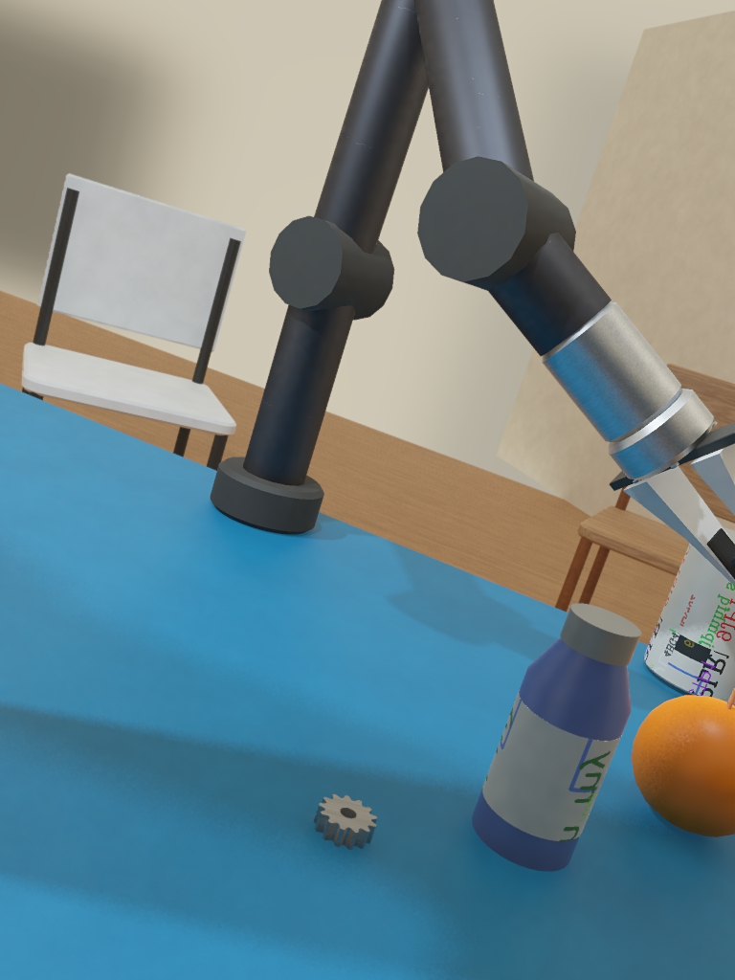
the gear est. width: 23 mm
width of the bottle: 44 mm
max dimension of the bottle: 111 mm
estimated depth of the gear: 364 mm
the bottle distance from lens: 374 mm
